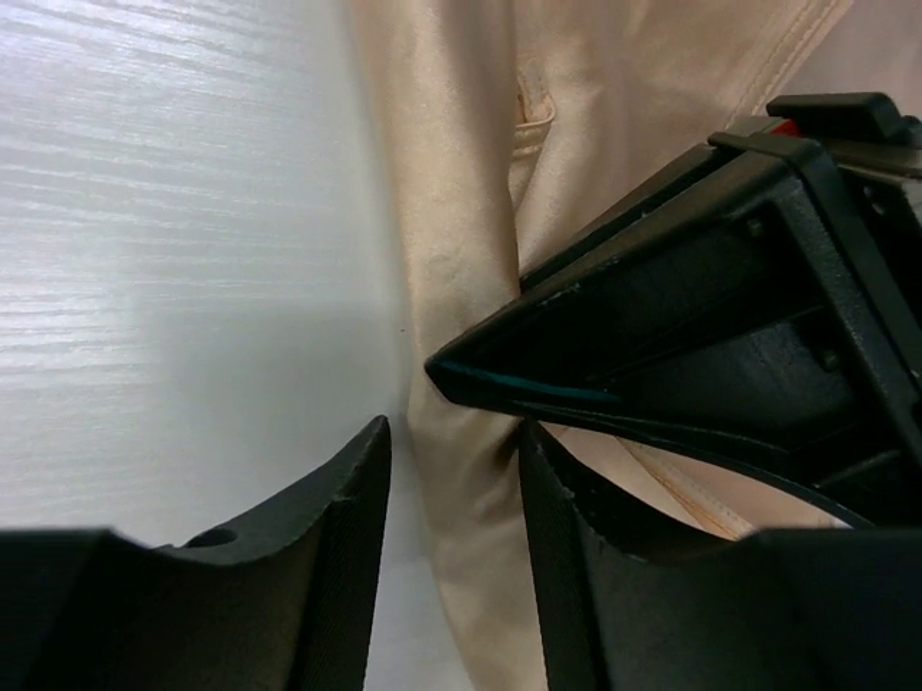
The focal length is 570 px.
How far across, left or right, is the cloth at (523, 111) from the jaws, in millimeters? Right: 19 millimeters
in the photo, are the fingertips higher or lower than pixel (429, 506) Higher
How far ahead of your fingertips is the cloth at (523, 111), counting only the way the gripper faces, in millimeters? 60 millimeters
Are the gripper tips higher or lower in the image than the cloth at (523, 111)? Lower
